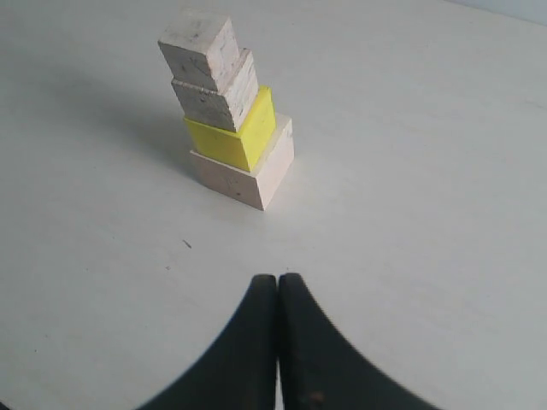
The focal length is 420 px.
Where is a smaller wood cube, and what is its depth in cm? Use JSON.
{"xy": [219, 99], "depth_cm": 32.5}
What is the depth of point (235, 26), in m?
0.62
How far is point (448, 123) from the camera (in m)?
0.51
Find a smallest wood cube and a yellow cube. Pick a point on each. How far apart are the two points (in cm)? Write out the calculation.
Smallest wood cube: pixel (201, 46), depth ≈ 29.4 cm
Yellow cube: pixel (234, 136), depth ≈ 36.4 cm
Gap in the image plane ≈ 5.6 cm
Depth gap = 36.4 − 29.4 = 7.0 cm
Total distance = √(gap in the image plane² + depth gap²) = √(5.6² + 7.0²) = 9.0 cm
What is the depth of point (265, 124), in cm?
39.9
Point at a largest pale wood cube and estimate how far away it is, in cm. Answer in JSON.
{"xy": [244, 174], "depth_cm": 41.6}
